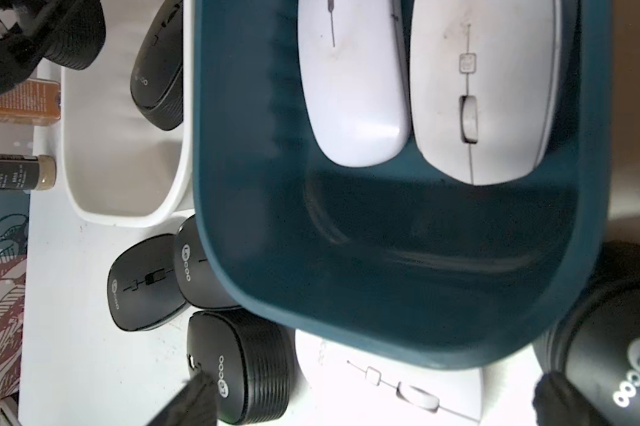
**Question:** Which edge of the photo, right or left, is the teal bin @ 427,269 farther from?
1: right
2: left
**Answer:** 2

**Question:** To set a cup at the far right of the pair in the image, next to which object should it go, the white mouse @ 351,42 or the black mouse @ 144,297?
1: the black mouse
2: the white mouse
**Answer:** 2

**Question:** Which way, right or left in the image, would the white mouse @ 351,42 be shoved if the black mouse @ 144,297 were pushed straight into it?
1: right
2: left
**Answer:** 1

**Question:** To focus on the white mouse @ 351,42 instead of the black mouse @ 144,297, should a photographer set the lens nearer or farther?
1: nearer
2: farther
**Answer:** 1

